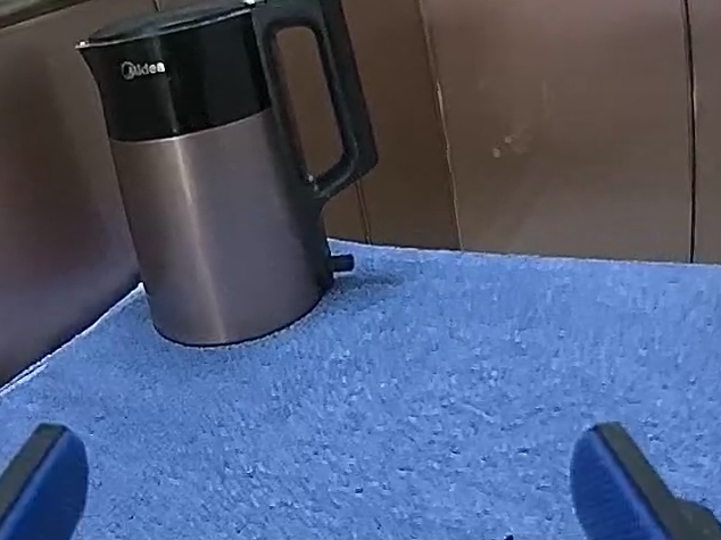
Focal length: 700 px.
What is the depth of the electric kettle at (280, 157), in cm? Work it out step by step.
Physical size ≈ 19.1 cm
Edges: (121, 200), (373, 133)
Apparent size = √((373 − 121)² + (200 − 133)²) = 261 px
Distance from the camera = focal length × physical size / apparent size = 700 × 19.1 / 261 = 51.2 cm
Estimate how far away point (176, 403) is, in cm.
45.2
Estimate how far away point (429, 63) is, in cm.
116.8
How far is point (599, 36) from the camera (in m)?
1.005
